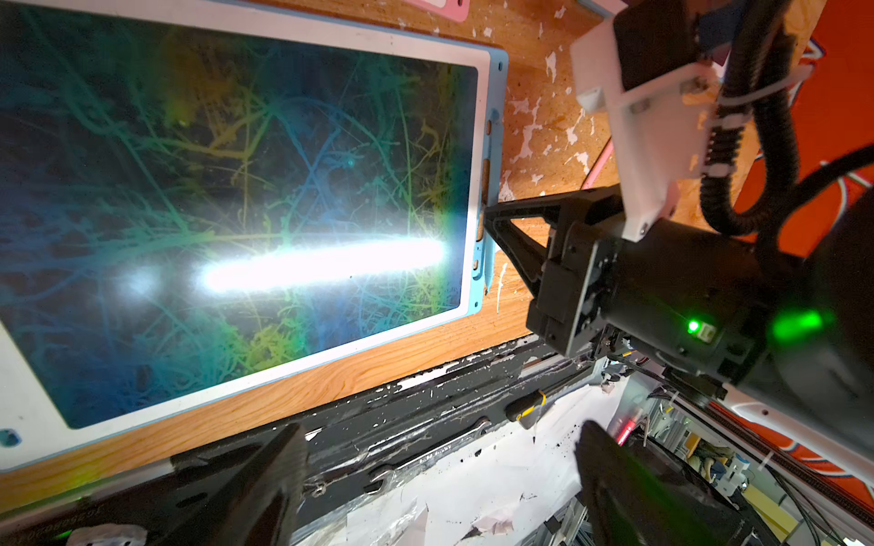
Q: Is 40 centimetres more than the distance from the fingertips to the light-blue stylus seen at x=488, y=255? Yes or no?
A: Yes
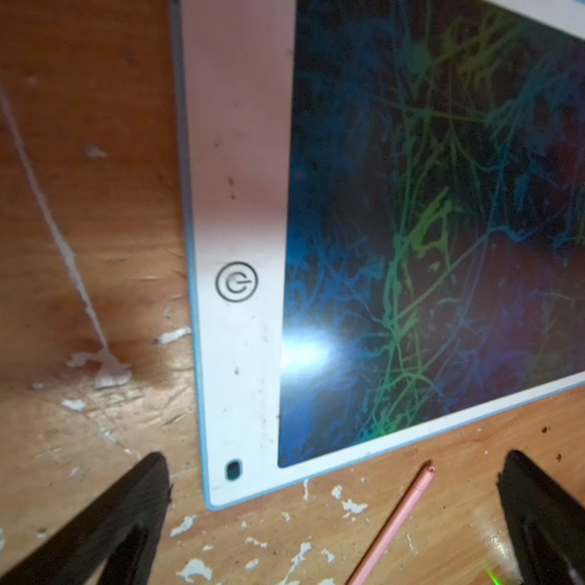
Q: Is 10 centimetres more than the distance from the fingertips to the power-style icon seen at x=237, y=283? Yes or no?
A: Yes
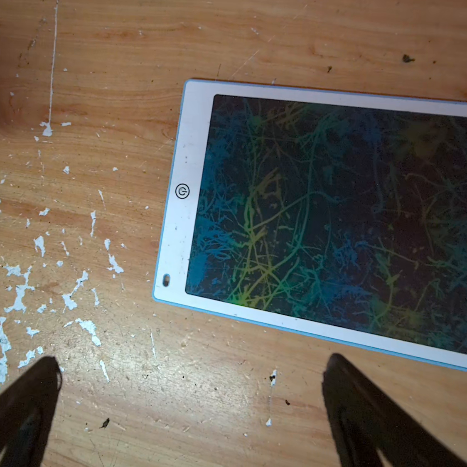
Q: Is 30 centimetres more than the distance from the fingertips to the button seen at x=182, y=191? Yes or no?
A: Yes
